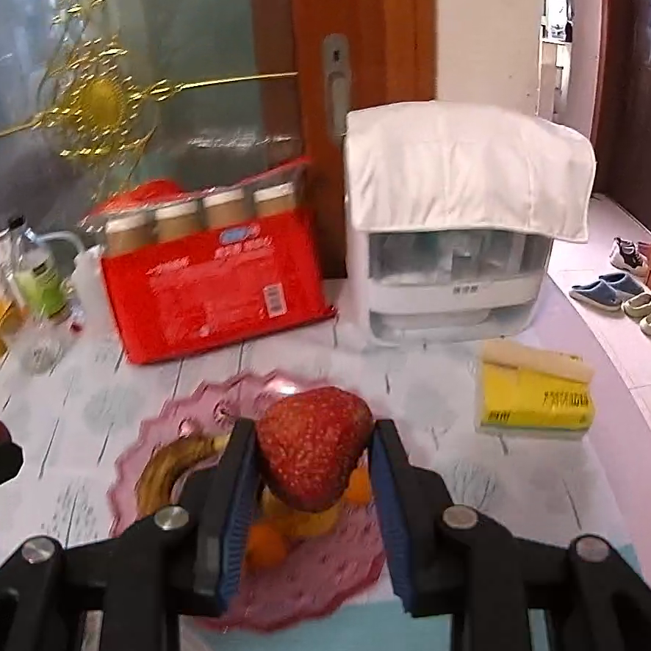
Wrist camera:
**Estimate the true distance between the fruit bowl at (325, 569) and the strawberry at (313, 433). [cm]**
30.4 centimetres

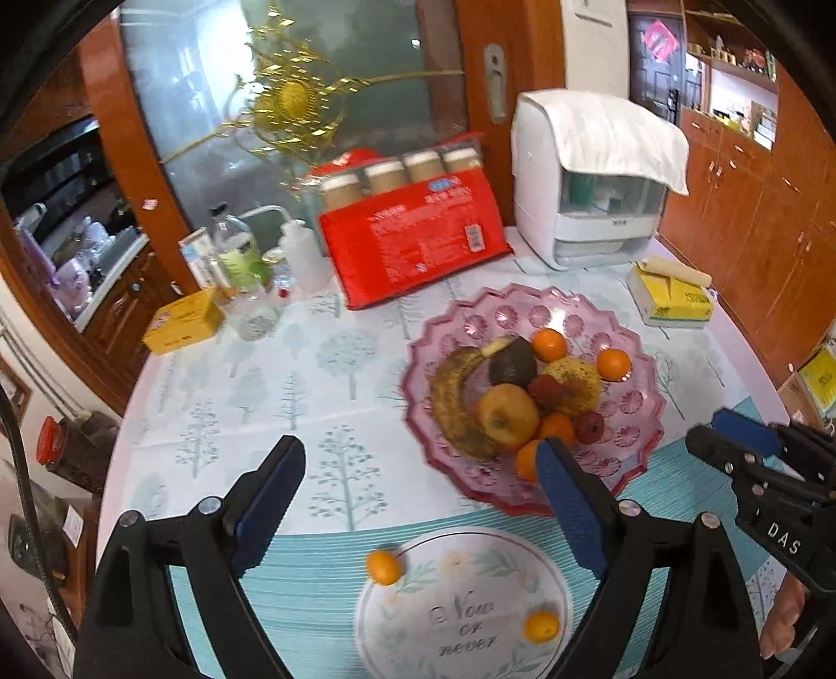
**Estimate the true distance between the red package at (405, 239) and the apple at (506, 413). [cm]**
28.9 centimetres

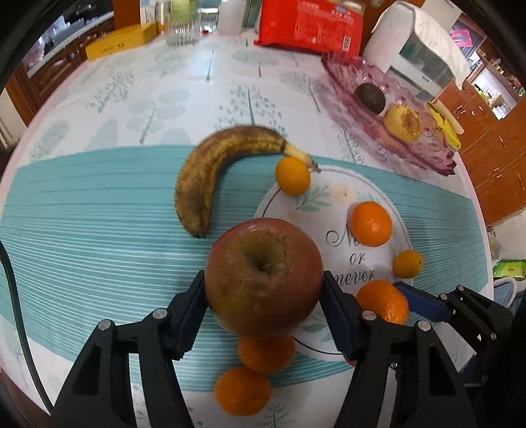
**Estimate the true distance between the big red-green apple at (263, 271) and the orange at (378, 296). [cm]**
8.6 centimetres

